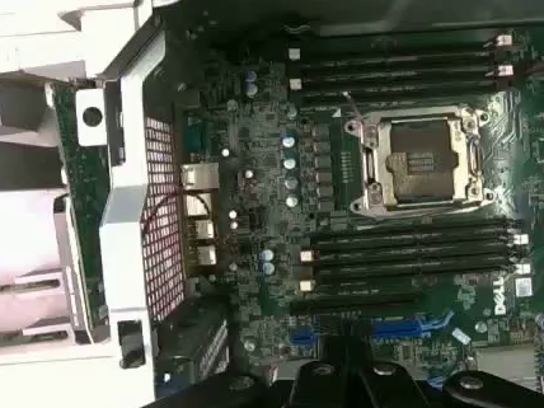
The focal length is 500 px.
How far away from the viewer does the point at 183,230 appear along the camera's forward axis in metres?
0.334

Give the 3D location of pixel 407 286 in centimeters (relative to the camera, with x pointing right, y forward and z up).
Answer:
(9.7, 35.3, -5.9)

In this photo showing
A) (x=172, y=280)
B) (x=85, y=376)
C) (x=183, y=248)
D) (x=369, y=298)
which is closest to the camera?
(x=172, y=280)

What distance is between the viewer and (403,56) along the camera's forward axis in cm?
34.1

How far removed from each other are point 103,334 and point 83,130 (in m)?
0.149

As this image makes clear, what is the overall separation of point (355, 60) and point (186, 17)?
0.146 metres

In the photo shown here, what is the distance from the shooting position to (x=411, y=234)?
13.72 inches

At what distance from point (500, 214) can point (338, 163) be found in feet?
0.397

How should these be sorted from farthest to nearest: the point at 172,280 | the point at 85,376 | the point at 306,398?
the point at 85,376, the point at 172,280, the point at 306,398

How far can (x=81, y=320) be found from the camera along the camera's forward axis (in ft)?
1.018

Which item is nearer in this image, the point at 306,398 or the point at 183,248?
the point at 306,398

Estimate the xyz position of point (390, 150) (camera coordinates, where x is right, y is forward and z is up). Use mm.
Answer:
(84, 345, 38)

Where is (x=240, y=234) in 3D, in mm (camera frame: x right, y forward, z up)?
(-21, 361, -21)

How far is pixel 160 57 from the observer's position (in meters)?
0.224

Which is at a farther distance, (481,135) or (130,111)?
(481,135)

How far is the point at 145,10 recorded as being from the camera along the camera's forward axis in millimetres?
209

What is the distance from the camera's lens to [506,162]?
341 mm

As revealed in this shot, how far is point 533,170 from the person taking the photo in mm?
340

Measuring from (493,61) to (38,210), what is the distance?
1.111 ft

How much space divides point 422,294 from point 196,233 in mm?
165

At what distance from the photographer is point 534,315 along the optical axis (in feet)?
1.137

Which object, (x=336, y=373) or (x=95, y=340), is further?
(x=95, y=340)

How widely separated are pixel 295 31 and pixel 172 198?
137 millimetres
